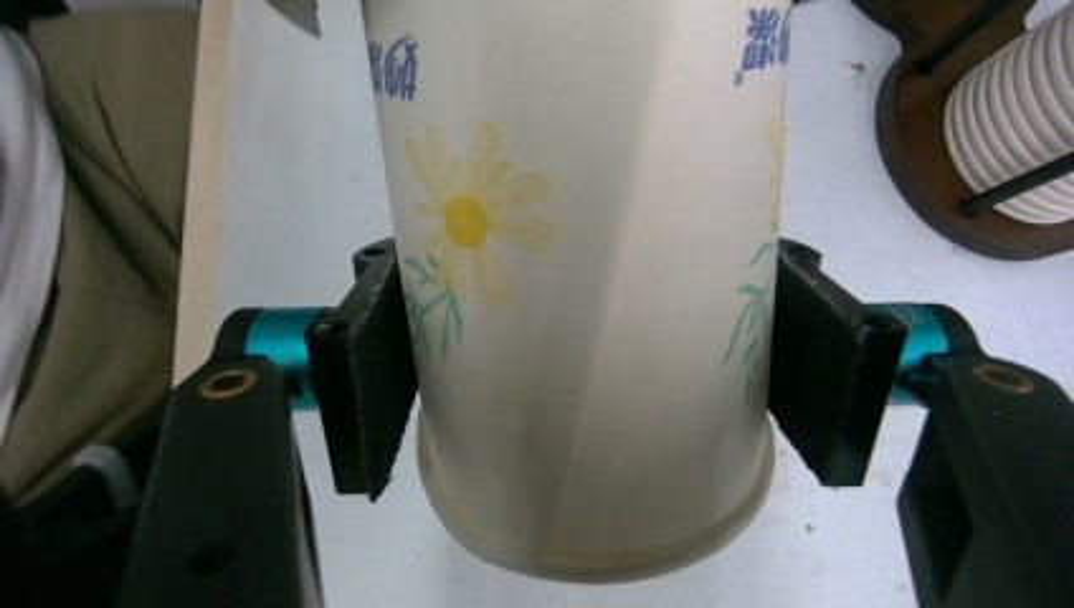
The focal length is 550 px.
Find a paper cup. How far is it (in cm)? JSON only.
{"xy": [578, 115], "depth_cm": 6.6}
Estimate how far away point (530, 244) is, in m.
0.073
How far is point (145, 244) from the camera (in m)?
0.273
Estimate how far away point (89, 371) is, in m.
0.240
